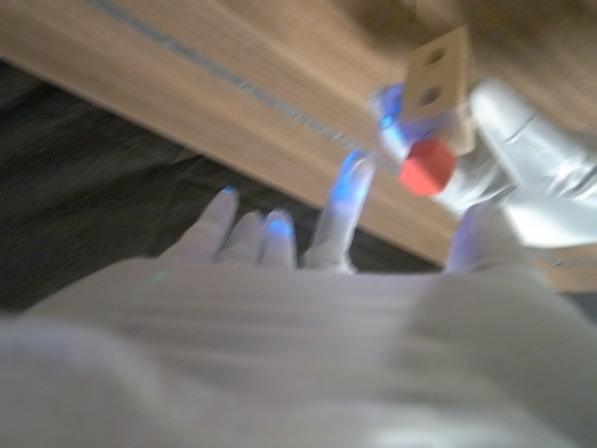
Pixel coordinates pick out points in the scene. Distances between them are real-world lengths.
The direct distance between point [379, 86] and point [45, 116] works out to 57.6 cm.
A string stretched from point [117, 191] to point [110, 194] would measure 1.4 cm.
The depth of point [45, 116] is 49.9 cm.
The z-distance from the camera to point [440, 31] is 26.7 cm.
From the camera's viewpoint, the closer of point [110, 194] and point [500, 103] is point [500, 103].
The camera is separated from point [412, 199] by 55.4 cm.
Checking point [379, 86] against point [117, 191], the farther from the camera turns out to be point [117, 191].
